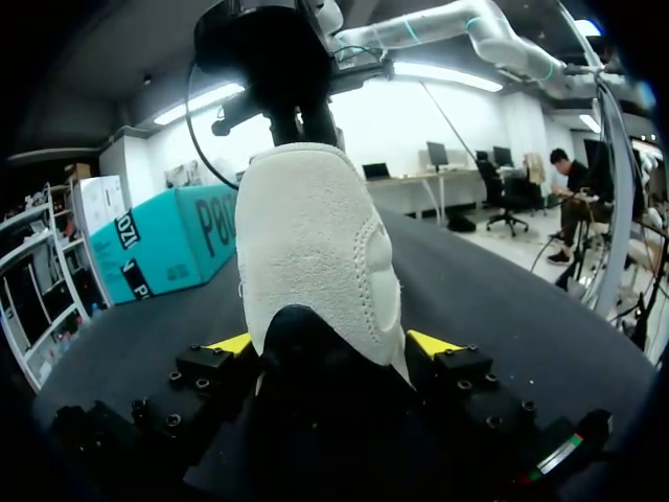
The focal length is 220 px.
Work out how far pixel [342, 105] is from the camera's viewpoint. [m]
2.682 m

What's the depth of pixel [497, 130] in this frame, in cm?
296.9 cm

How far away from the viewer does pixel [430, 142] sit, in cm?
262.9 cm

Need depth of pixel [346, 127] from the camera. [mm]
2794 mm

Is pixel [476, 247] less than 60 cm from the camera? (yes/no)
Yes

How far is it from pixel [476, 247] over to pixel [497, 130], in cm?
479.5 cm

